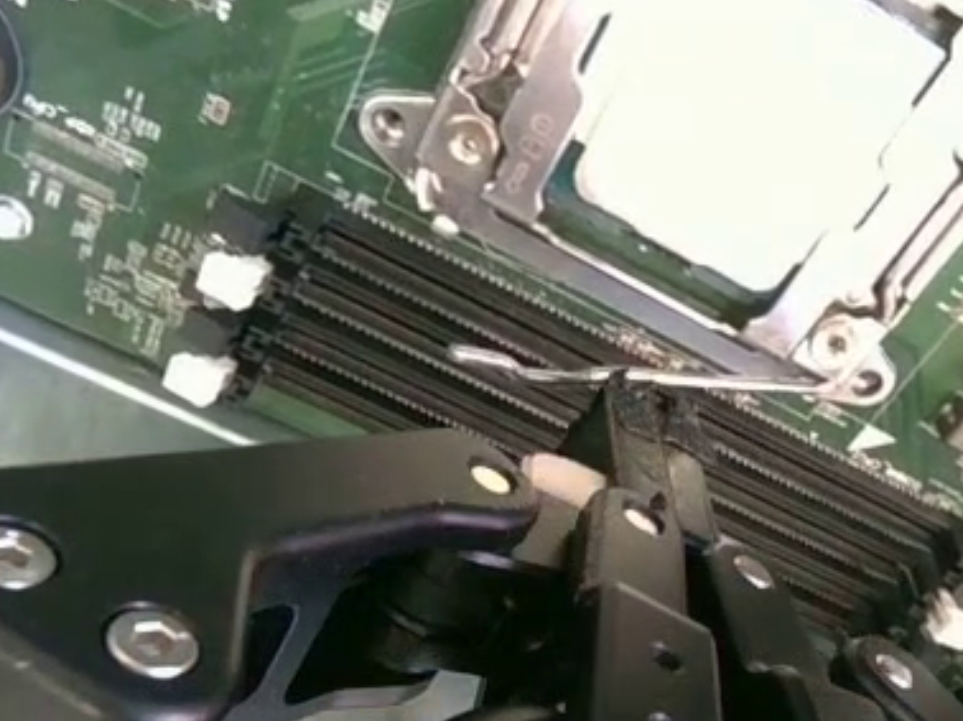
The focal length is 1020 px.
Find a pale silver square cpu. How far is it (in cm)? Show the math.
Position in the image: (760, 105)
Edges: (635, 48), (872, 187)
Span in the image = sqrt((872 - 635)^2 + (187 - 48)^2) = 275 px
Real span ≈ 4.2 cm
Distance = focal length * real span / span in the image = 1020 * 4.2 / 275 = 15.6 cm
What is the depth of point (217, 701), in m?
0.069
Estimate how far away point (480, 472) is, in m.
0.112
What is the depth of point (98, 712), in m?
0.064
